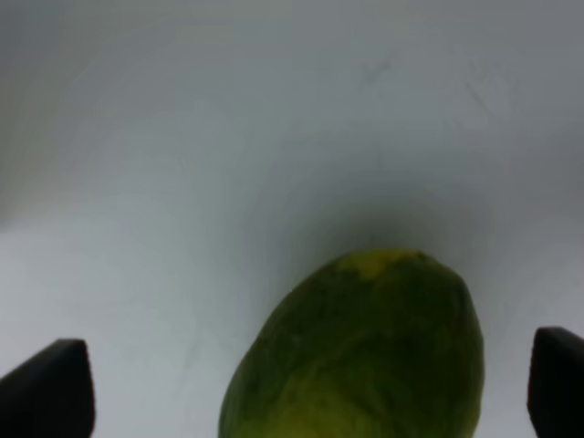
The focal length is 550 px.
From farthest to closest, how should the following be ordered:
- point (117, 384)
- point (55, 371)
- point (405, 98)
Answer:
1. point (117, 384)
2. point (405, 98)
3. point (55, 371)

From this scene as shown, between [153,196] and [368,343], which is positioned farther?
[153,196]

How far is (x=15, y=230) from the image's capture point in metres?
0.18

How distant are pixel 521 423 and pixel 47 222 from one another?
0.543 ft

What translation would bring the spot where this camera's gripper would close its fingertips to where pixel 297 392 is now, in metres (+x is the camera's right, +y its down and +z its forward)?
(-0.003, 0.011, 0.016)

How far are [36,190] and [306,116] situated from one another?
3.60 inches

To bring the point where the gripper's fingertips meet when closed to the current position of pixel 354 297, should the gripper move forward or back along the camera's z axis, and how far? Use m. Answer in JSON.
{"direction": "forward", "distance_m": 0.023}

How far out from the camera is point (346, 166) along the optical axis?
169 millimetres

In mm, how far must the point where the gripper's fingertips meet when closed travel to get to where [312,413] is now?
19

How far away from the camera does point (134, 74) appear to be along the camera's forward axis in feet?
0.57

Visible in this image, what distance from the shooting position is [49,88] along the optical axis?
17.7 cm

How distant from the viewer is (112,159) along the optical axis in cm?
17.7

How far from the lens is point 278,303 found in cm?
17.8

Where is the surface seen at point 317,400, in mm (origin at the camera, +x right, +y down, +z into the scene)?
(6, 42, 133)

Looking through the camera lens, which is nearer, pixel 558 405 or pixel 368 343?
pixel 558 405

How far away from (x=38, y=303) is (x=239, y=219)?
0.247 ft

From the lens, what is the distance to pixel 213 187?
17.5cm

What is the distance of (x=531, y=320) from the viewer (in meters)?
0.17

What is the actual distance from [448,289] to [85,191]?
0.384 ft

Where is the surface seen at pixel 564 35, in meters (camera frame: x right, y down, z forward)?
(0.077, -0.053, 0.157)

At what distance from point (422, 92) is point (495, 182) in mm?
34

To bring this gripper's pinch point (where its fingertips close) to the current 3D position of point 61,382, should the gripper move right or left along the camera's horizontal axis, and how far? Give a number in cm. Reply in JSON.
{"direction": "left", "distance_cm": 4.8}

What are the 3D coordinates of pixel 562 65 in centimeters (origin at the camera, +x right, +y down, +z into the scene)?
(7.7, -4.5, 15.8)

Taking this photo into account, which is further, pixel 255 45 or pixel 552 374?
pixel 255 45

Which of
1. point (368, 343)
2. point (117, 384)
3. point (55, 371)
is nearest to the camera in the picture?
point (55, 371)

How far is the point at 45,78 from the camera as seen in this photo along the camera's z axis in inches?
6.95

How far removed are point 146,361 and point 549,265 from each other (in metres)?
0.13
